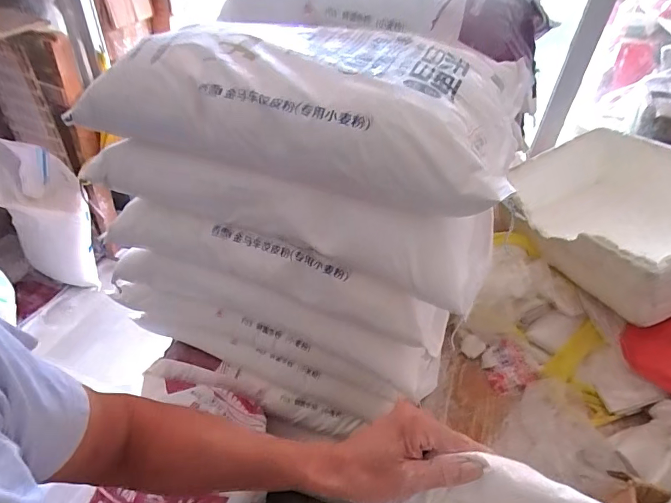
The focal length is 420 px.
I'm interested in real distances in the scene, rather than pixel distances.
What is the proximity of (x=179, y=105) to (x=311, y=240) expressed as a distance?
299mm

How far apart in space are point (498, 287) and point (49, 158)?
1709 mm

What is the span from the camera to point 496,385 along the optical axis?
98.8 cm

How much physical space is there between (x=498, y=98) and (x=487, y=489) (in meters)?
0.612

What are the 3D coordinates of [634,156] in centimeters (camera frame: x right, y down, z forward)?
(77.7, -24.6, 109.5)

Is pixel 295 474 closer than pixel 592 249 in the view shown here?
Yes

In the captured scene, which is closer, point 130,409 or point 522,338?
point 130,409

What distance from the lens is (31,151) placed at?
161.1cm

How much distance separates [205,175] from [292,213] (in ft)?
0.555

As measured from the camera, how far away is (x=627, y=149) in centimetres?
110.4

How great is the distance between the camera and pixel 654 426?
0.875 m

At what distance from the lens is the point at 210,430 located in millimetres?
425

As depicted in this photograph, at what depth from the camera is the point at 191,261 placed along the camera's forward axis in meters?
0.850

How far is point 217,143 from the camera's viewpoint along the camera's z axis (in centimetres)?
67.1

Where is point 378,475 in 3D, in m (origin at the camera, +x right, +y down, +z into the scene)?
(0.038, 0.195, 0.366)

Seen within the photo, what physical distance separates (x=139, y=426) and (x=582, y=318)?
98.9 centimetres

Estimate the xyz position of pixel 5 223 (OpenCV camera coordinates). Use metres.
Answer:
(-1.541, -0.129, 1.967)

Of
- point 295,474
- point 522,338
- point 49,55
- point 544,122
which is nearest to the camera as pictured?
point 295,474

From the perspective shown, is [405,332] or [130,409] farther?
[405,332]

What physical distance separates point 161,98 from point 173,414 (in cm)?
49.8

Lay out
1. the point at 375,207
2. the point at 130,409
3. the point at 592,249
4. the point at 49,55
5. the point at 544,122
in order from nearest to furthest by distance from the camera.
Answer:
the point at 130,409 → the point at 375,207 → the point at 592,249 → the point at 544,122 → the point at 49,55

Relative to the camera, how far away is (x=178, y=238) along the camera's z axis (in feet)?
2.711

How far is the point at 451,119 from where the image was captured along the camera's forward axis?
22.79 inches
